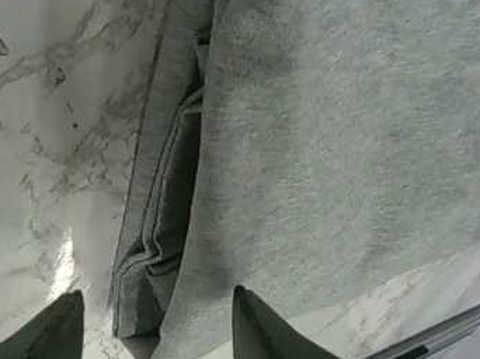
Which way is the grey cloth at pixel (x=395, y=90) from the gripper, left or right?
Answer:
right
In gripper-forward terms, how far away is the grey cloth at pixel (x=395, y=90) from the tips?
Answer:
Approx. 4.5 cm.
